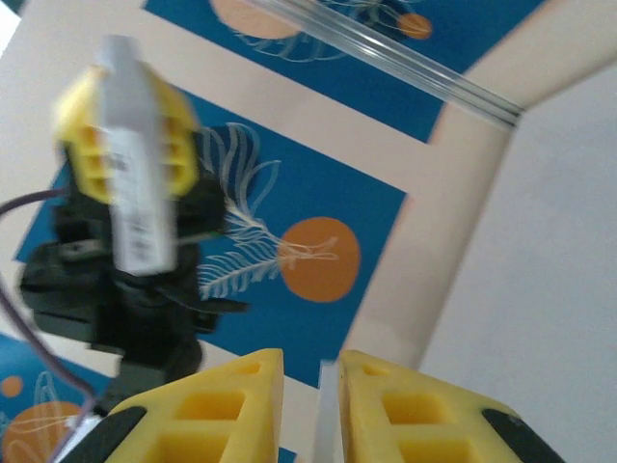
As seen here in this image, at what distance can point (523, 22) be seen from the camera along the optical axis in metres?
0.563

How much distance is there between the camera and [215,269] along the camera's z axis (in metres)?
0.704

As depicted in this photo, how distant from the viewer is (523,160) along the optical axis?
63.9 cm

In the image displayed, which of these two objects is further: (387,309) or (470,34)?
(387,309)

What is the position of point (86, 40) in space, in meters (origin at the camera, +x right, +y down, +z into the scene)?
(-0.416, -0.360, 0.709)

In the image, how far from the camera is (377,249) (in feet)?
2.433

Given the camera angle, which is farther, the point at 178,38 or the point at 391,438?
the point at 178,38

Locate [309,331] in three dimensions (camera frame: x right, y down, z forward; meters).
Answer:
(0.006, 0.189, 0.716)

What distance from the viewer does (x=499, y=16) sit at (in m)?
0.574

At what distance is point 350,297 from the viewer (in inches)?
28.74

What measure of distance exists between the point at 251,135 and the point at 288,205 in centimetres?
15.4

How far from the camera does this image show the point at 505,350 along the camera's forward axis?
1.592 ft

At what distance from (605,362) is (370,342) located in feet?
1.376

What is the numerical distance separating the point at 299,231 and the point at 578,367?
1.553 ft

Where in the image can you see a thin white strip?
(328, 410)

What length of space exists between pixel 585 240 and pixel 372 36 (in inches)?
20.84

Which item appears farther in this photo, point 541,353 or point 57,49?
point 57,49

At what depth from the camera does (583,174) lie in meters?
0.486
